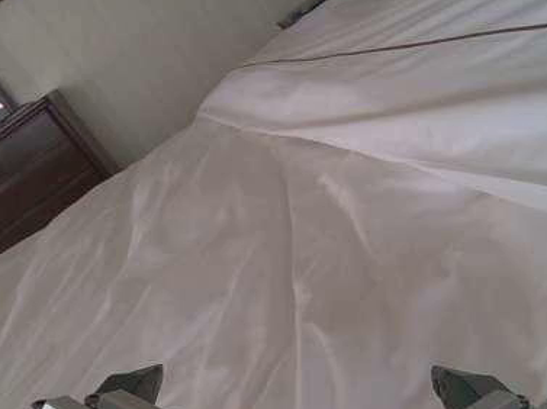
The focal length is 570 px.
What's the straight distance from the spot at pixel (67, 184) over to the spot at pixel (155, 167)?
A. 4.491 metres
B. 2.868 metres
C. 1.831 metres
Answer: C
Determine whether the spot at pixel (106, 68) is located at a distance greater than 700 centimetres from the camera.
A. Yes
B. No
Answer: B
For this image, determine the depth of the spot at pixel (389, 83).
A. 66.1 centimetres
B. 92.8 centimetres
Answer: A
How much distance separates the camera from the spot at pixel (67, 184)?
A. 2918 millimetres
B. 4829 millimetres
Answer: A
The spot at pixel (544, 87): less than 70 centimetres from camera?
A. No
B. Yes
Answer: B
